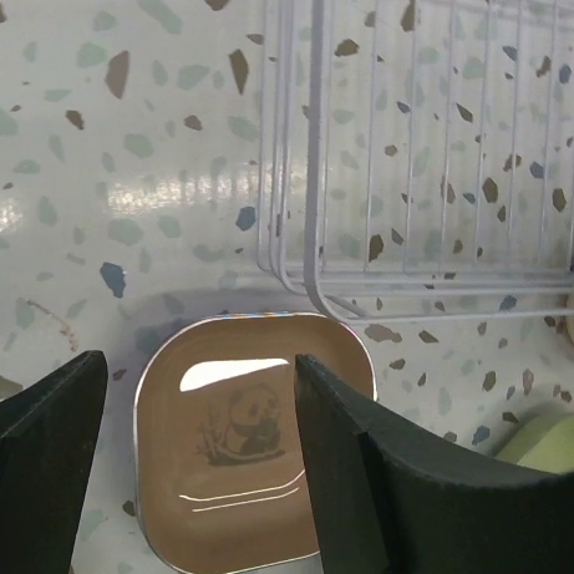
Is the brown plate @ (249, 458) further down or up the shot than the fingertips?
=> Down
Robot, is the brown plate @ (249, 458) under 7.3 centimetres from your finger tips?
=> No
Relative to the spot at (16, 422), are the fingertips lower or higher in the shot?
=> Higher
